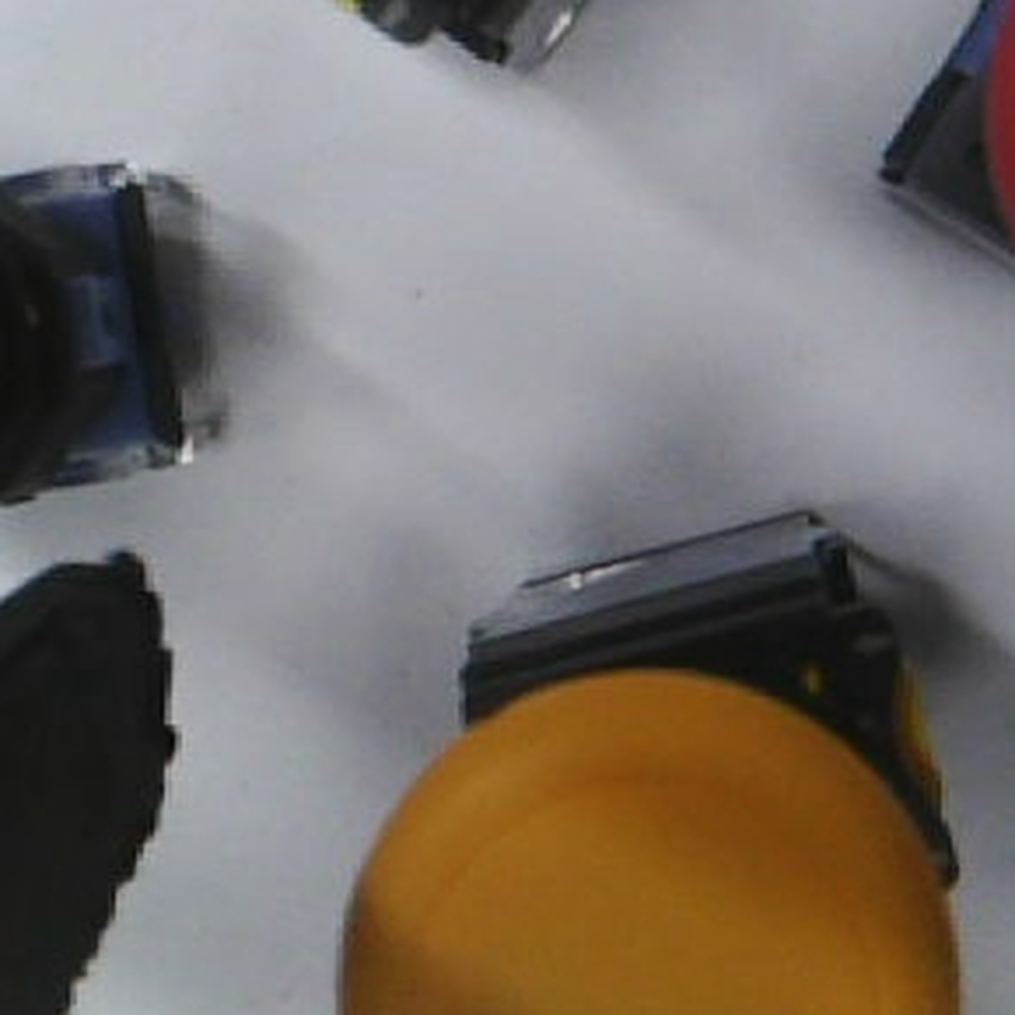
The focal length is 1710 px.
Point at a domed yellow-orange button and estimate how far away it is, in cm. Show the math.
Position in the image: (649, 957)
Endpoints: (348, 936), (950, 936)
Size in pixels = 950 − 348 = 602 px
Actual size ≈ 3.7 cm
Distance = focal length × actual size ÷ size in pixels = 1710 × 3.7 ÷ 602 = 10.5 cm
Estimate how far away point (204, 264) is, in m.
0.181
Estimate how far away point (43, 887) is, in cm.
9.2
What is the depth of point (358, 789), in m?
0.181
